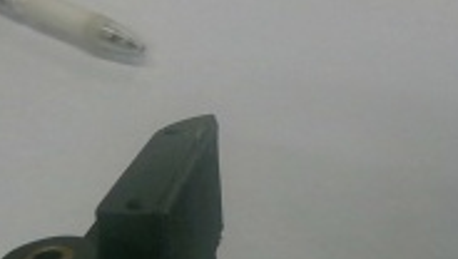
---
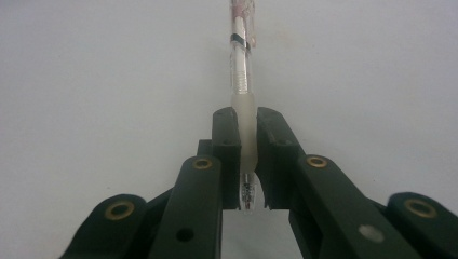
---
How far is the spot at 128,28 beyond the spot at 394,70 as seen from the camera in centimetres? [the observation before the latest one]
3.8 cm
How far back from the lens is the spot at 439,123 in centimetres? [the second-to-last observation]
15.8 cm
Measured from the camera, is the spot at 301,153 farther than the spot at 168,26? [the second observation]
no
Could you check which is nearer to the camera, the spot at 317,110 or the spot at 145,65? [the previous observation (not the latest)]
the spot at 317,110
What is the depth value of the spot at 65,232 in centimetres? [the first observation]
16.4 cm
